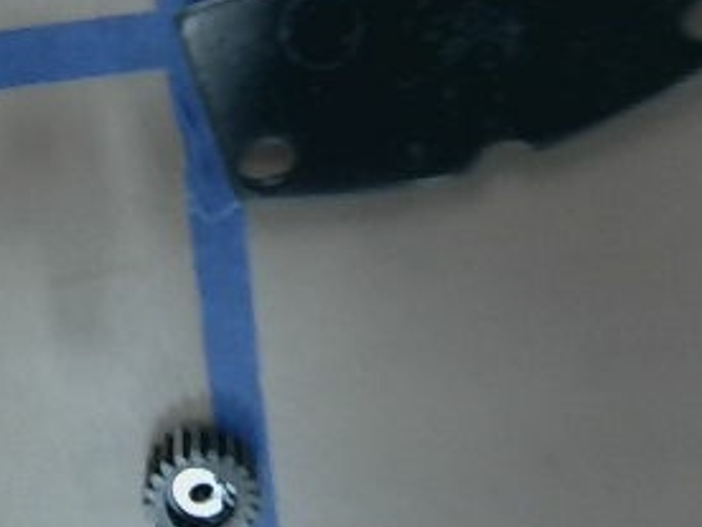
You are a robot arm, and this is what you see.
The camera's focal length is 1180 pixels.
<question>I'd like to know the distance between the point at (621,388) and the point at (611,408). I need it in millimeters.</question>
<answer>approx. 4 millimetres</answer>
<question>Say whether the point at (573,372) is located less than 100 millimetres from the camera that shot this. (Y/N)</question>
<answer>N</answer>
<question>How far into the scene is the point at (520,166), counting from the camera in millimeters?</question>
<answer>approx. 210 millimetres</answer>
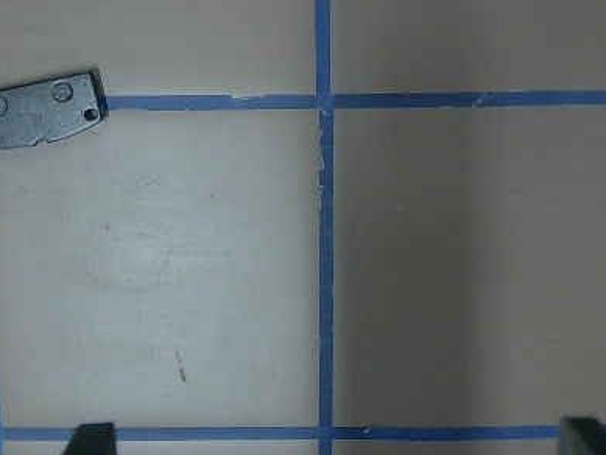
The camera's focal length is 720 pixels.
<question>I'd like to know the distance between the point at (281,108) and the point at (575,444). I need it in millimeters.</question>
<answer>approx. 368 millimetres</answer>
<question>Say whether the point at (117,183) is located less than 300 millimetres from the camera that shot this. (Y/N)</question>
<answer>N</answer>
<question>How far into the scene is the point at (7,22), counting from the camera in millimeters?</question>
<answer>approx. 466 millimetres</answer>
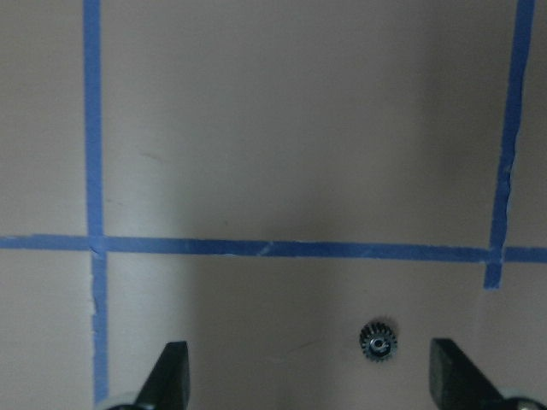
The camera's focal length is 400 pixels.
<question>I'd like to know the distance between the point at (197,336) and the point at (28,346). I need it in millimeters.</question>
<answer>approx. 110 millimetres</answer>
<question>Say whether the point at (470,205) is located less than 590 millimetres from the camera that shot this. (Y/N)</question>
<answer>Y</answer>
<question>How far into the scene is the point at (28,346), counting from the camera in millimeters?</question>
<answer>approx. 254 millimetres</answer>
